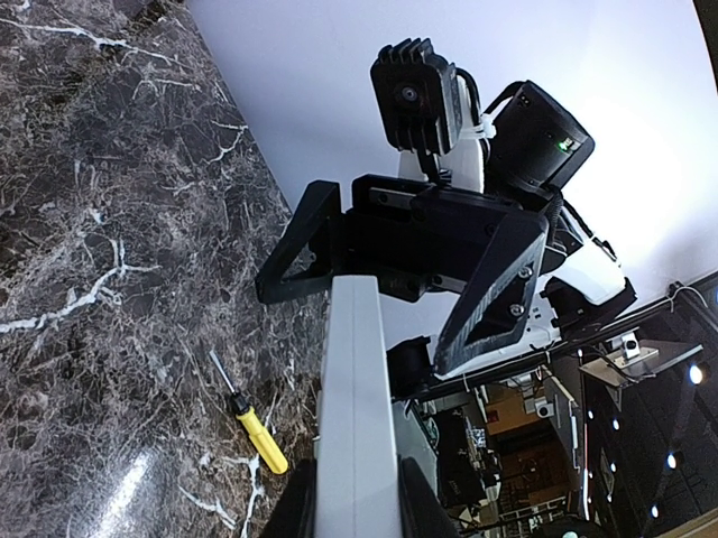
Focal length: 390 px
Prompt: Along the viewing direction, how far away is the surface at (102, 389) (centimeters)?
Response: Around 22 centimeters.

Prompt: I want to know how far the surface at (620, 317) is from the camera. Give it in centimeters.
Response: Close to 75 centimeters.

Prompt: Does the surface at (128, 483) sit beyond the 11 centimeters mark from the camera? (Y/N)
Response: Y

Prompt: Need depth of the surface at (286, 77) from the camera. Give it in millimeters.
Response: Roughly 614 millimeters from the viewpoint.

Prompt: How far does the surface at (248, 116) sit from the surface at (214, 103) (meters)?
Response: Straight line: 0.14 meters.

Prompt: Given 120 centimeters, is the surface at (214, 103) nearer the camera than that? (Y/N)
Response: Y

